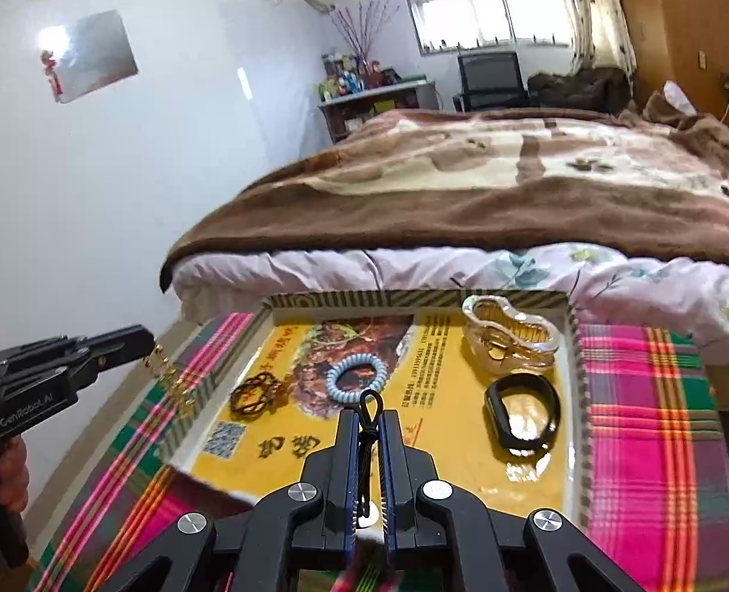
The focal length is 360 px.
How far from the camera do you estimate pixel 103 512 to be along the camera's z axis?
23.5 centimetres

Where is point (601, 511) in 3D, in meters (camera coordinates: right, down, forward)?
(0.153, 0.132, 0.158)

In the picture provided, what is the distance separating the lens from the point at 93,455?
0.94 metres

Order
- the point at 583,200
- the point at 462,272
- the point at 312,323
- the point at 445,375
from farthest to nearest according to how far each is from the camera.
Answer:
the point at 583,200
the point at 462,272
the point at 312,323
the point at 445,375

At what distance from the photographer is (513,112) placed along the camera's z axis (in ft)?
4.69

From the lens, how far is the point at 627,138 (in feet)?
3.22

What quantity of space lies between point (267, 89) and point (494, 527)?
7.501 feet

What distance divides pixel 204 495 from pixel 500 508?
0.765 ft

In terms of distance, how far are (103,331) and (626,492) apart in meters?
1.52

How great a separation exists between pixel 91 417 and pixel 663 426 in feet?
5.10

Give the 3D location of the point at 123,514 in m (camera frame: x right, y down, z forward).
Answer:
(-0.233, 0.201, 0.233)

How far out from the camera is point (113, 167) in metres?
1.09

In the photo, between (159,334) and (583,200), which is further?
(159,334)

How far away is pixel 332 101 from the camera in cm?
222.1

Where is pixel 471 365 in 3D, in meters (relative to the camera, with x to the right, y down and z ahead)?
(0.091, 0.058, 0.288)

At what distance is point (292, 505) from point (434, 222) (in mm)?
604

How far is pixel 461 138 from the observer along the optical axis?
1.06 meters

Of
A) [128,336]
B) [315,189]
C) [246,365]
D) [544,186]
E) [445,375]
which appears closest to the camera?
[128,336]

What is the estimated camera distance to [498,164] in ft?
2.75

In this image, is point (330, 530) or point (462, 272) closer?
point (330, 530)

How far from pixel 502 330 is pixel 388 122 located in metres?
1.55

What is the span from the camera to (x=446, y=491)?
70 mm

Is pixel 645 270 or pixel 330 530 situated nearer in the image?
pixel 330 530
